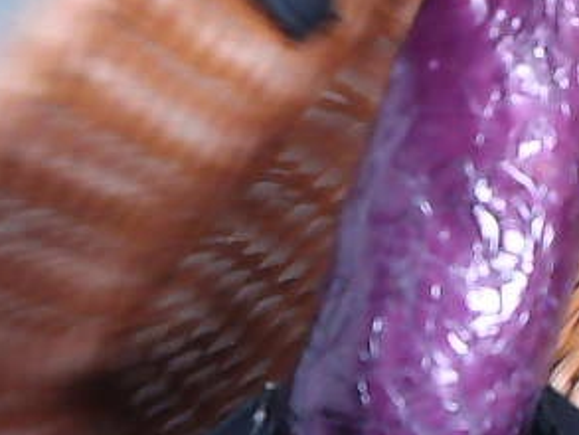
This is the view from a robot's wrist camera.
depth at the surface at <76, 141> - 19.8 cm
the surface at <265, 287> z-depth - 21.2 cm
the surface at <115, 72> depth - 19.9 cm
